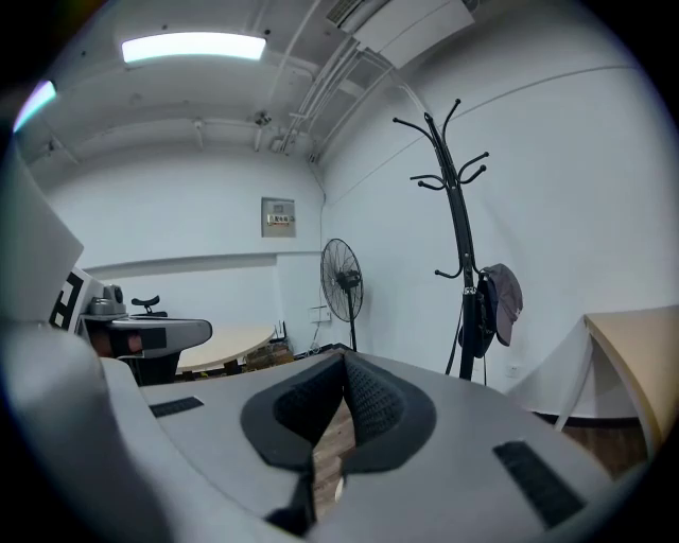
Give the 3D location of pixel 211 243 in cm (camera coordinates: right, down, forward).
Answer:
(-156.5, -33.8, 157.8)

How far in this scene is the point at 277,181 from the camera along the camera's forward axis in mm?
2066

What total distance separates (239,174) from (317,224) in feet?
4.40

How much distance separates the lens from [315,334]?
2254 mm

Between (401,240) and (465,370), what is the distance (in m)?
1.13

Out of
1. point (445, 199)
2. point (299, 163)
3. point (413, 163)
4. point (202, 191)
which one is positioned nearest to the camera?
point (445, 199)

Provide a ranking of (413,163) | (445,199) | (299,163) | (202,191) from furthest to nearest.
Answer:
(299,163)
(202,191)
(413,163)
(445,199)

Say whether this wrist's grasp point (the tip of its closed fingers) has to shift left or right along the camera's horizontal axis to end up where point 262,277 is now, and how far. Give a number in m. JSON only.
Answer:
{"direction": "left", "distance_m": 1.065}

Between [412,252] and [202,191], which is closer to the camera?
[412,252]

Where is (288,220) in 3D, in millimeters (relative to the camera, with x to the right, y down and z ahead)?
(-779, -729, 2132)

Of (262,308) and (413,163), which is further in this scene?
(262,308)

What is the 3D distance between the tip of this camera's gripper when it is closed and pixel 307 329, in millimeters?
2283

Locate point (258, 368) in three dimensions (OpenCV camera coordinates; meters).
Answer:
(-0.986, 1.123, 1.568)

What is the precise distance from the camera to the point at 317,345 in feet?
7.40

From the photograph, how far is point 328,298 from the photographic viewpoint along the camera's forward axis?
5.053 feet

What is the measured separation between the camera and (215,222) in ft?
5.28

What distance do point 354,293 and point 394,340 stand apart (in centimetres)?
63.6

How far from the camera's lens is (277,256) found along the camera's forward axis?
6.769ft

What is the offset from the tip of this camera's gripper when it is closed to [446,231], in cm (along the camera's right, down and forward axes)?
(76.4, -34.9, 94.3)

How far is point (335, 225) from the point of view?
2.22 meters

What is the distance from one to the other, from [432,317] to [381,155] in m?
1.65

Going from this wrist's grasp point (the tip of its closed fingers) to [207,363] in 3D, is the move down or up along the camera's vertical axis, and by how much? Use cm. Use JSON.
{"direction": "down", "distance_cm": 38.0}

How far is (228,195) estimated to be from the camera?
5.562 feet

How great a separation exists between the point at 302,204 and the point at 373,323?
1938mm

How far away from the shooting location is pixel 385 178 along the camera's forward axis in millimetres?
1449

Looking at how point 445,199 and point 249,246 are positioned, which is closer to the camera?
point 445,199

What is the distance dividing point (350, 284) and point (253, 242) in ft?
4.43
